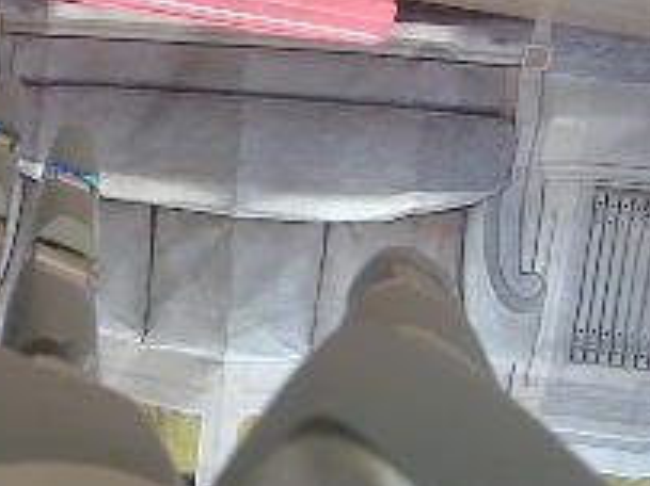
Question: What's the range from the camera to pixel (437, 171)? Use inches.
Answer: 35.2 inches, roughly.

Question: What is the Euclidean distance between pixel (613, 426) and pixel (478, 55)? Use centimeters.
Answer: Close to 43.9 centimeters.

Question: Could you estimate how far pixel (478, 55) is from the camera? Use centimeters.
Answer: Depth: 88.7 centimeters.

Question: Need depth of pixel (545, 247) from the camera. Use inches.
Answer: Depth: 37.6 inches.

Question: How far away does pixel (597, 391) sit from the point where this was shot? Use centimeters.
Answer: 101.4 centimeters, roughly.

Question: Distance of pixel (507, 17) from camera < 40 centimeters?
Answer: no

